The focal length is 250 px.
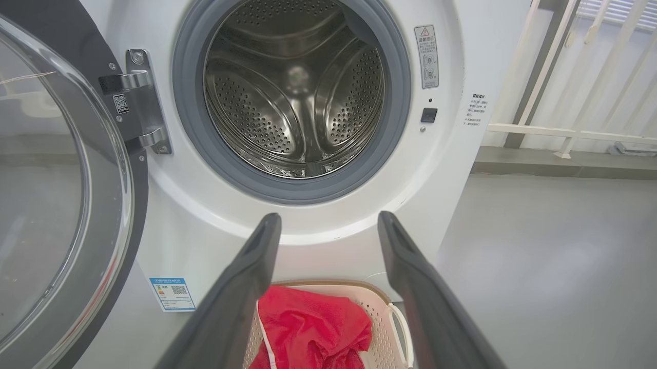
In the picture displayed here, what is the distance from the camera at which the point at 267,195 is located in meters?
0.449

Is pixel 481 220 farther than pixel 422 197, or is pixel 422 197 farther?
pixel 481 220

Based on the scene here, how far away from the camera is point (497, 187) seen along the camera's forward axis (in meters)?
1.316

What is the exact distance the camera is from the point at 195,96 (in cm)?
35.3

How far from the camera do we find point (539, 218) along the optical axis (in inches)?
45.66

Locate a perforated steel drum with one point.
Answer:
(297,98)

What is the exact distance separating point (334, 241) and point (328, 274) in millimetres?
96

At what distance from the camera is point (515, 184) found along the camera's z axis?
53.45 inches

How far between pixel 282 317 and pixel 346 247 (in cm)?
18.2

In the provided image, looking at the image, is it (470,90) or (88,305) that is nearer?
(88,305)

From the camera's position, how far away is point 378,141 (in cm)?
41.8

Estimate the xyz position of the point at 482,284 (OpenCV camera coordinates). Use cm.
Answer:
(47.4, 27.3, 75.3)

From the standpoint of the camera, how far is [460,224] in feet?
3.346

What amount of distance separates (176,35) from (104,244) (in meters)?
0.270

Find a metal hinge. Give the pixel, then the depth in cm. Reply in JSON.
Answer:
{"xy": [142, 102], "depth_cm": 32.7}

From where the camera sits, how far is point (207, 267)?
49.3 cm

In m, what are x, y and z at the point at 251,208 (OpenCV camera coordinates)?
(-0.142, 0.023, 0.455)

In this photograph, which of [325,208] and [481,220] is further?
[481,220]

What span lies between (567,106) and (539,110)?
0.495 ft
